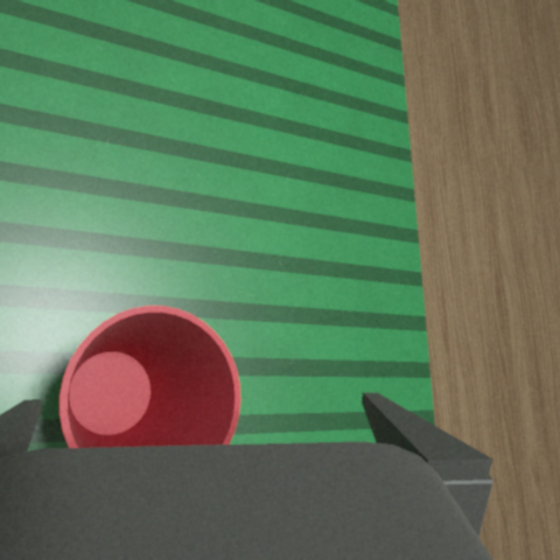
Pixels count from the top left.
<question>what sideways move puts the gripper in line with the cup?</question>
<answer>Left: 3.6 cm.</answer>
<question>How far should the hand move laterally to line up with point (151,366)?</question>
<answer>Left: 3.4 cm.</answer>
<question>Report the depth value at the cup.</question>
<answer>Approximately 32.8 cm.</answer>
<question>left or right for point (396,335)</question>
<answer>Right.</answer>
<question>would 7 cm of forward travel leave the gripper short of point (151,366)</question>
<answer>Yes.</answer>
